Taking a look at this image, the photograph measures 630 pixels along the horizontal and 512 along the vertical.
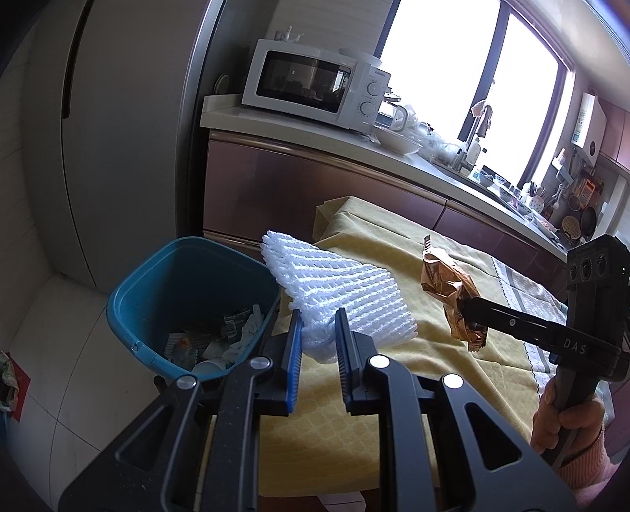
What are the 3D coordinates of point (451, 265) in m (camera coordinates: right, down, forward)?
(0.101, 0.007, 0.163)

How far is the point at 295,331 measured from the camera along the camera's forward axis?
0.099 metres

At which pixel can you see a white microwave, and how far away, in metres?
(315, 91), 0.637 metres

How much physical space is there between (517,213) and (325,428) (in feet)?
4.610

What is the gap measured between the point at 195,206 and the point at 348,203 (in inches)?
19.81

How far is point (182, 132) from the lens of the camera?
45.9 centimetres

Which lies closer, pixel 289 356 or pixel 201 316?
pixel 289 356

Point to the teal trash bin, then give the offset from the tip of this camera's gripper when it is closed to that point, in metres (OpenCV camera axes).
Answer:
[133, 291], offset (-0.236, 0.012, 0.116)

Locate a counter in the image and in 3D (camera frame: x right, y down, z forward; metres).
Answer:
[315, 133], at (-0.004, -0.301, 0.549)

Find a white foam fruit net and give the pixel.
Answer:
[338, 291]

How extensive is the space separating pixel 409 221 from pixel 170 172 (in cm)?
57.0

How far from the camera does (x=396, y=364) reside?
0.077m

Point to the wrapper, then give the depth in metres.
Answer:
(449, 287), 0.156 metres

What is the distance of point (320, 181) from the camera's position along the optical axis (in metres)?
0.624

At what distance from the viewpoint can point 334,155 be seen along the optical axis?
1.924 ft

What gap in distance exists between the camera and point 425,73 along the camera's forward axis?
922mm

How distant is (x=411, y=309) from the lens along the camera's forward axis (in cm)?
26.9

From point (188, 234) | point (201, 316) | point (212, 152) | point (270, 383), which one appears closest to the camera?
point (270, 383)

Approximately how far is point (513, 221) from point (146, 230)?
1258 millimetres

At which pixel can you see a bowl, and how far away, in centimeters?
(398,142), 69.3 centimeters

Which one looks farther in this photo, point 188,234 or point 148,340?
point 188,234

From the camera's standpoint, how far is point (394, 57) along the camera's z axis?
886mm

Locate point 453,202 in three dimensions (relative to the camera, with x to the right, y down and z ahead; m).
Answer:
(0.428, -0.167, 0.663)
